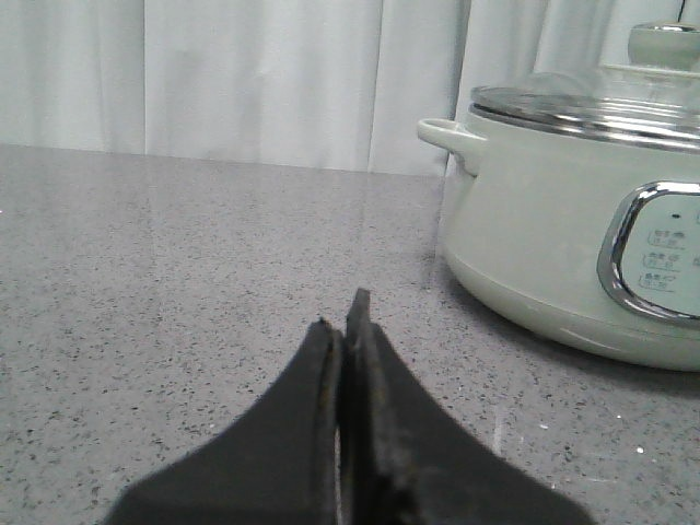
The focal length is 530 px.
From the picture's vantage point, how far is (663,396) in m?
0.293

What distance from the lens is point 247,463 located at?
6.4 cm

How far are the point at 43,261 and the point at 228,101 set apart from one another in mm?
404

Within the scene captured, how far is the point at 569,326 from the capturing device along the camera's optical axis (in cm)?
30.5

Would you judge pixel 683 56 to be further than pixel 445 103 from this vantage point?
No

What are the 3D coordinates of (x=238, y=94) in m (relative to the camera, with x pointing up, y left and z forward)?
(0.197, 0.154, 0.738)

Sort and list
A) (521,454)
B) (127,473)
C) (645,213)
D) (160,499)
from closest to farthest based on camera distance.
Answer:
1. (160,499)
2. (127,473)
3. (521,454)
4. (645,213)

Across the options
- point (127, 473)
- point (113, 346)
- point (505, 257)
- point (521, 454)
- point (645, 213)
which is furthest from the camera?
point (505, 257)

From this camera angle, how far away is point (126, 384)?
0.267 meters

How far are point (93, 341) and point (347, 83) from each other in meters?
0.532

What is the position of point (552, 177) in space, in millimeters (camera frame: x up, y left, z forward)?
(33, -111, 297)

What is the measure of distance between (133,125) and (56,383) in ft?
1.818

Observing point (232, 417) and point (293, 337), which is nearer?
point (232, 417)

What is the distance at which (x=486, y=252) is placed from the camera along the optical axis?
0.337 m

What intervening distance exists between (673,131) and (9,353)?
0.357 meters

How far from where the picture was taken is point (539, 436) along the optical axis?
25.4cm

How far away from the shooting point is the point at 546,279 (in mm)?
306

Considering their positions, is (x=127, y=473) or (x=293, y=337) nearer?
(x=127, y=473)

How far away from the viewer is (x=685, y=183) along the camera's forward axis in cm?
26.4

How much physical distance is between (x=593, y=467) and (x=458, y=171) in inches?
7.85

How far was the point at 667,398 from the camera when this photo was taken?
291 millimetres

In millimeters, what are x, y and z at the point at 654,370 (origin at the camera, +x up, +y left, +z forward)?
(-77, -178, 318)

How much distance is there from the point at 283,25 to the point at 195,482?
72.1 centimetres
